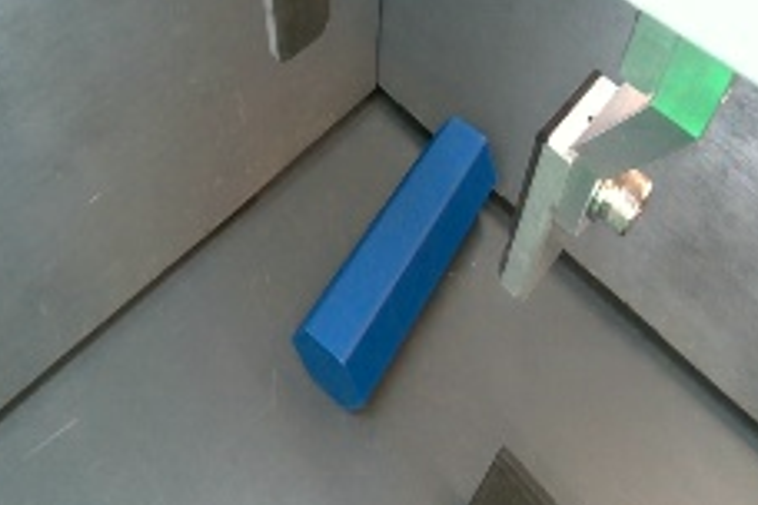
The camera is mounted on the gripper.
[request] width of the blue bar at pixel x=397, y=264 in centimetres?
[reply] Roughly 4.8 cm.
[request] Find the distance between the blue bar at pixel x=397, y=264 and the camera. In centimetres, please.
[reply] 28.7 cm from the camera.
